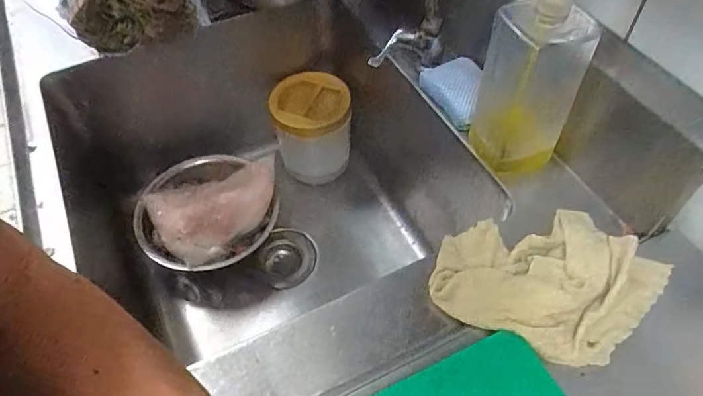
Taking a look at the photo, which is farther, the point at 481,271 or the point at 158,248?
the point at 158,248

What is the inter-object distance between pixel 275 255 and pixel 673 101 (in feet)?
2.177

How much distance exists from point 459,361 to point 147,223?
1.988ft

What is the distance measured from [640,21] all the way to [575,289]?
0.270 metres

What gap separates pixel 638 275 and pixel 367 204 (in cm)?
53.2

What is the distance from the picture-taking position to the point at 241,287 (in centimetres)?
90.4

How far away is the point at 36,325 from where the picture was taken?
26.5cm

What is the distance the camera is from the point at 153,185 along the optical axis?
0.901 metres

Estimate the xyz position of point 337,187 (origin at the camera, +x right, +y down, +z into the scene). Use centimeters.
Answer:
(-2.7, -1.9, 99.1)

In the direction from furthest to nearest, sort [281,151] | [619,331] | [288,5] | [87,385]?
[281,151] → [288,5] → [619,331] → [87,385]

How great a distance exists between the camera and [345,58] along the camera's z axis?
89.4cm

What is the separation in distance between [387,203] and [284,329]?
479 millimetres

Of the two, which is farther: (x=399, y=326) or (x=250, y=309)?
(x=250, y=309)

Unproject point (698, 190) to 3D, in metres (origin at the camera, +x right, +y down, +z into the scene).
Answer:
(0.331, -0.007, 0.500)

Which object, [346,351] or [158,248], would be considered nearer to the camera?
[346,351]

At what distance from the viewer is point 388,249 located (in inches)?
36.05

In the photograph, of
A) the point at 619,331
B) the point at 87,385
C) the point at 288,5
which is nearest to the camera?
the point at 87,385

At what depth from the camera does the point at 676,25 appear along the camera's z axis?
51.0 cm

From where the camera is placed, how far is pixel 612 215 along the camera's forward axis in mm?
570

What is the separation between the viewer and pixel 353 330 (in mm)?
500

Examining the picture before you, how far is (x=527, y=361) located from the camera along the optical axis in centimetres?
43.8

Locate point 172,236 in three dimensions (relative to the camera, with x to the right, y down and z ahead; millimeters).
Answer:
(-288, 61, 843)

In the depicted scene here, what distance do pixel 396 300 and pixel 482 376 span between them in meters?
0.112
